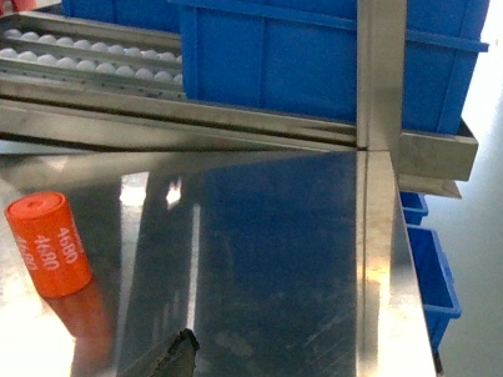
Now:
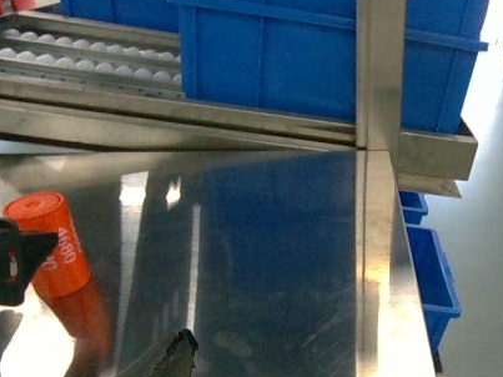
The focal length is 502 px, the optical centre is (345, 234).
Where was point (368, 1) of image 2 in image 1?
[369, 2]
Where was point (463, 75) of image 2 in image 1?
[464, 76]
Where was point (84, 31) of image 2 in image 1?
[85, 32]
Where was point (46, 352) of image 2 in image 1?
[47, 351]
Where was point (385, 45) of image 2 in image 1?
[385, 46]
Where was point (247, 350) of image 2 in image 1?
[248, 350]
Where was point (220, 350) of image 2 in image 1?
[221, 350]
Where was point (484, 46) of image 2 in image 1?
[485, 47]
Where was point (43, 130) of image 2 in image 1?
[44, 130]
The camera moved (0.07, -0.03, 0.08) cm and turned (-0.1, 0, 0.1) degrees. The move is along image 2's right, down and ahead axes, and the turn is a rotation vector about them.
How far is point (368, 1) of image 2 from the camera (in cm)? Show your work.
Same point in image 1: (369, 2)
Lens distortion: small
With the camera's turn undone = (369, 2) rotated by (0.1, 0, -0.1) degrees = (369, 1)
Parallax in x = 369 - 368 = 1 px, too small to triangulate
Estimated depth: about 64.3 cm
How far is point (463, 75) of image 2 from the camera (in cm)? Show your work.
Same point in image 1: (464, 76)
Lens distortion: small
With the camera's turn undone = (464, 76) rotated by (0.1, 0, -0.1) degrees = (464, 75)
Parallax in x = 464 - 463 = 1 px, too small to triangulate
Estimated depth: about 77.3 cm
